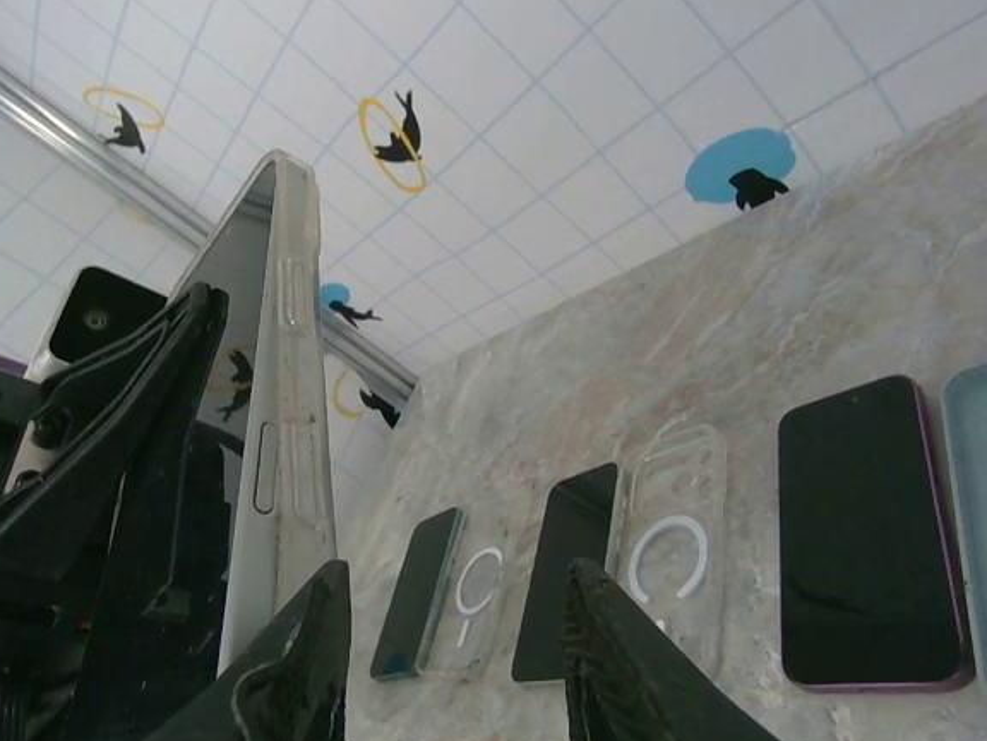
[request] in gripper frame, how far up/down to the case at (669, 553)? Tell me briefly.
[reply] It's 20 centimeters down.
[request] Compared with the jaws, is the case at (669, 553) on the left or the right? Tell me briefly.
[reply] For the case at (669, 553), it's right.
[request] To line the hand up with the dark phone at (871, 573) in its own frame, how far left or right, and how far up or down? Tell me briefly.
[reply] Move 18 centimeters right and 13 centimeters down.
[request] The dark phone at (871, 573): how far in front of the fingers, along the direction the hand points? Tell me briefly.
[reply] Still 14 centimeters.
